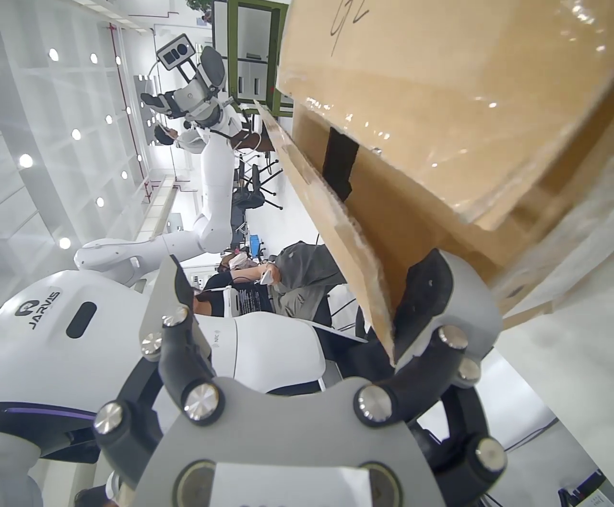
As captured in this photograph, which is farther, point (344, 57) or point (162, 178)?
point (162, 178)

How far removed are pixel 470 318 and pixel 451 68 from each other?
83 millimetres

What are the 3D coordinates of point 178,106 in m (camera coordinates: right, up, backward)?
(-0.224, 0.251, -0.396)

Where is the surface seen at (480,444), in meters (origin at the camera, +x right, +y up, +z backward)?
(0.049, -0.054, -0.056)

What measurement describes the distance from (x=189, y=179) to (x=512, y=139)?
21.321 feet

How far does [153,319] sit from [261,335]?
0.433 m

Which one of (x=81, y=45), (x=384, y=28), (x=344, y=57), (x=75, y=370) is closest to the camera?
(x=384, y=28)

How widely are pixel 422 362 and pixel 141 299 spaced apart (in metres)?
0.524

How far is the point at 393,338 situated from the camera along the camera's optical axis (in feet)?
0.301

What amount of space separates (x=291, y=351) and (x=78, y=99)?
242.66 inches

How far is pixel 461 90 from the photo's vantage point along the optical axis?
2.70 inches

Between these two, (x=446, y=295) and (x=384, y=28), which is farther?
(x=384, y=28)

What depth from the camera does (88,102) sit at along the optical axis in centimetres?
411.0

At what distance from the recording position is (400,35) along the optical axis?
90mm

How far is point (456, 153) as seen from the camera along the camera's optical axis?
7.0cm

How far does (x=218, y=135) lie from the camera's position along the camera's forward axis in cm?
50.1

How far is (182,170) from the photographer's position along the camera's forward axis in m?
5.564

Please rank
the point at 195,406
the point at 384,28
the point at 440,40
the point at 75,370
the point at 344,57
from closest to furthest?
the point at 195,406, the point at 440,40, the point at 384,28, the point at 344,57, the point at 75,370

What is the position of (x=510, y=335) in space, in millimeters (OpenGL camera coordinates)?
(213, -91, -220)

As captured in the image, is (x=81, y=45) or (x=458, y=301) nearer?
(x=458, y=301)

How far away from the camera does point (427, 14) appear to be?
7.9 centimetres

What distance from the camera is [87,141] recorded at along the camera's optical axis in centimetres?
413.7

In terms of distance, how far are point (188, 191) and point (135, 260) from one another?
18.935 feet
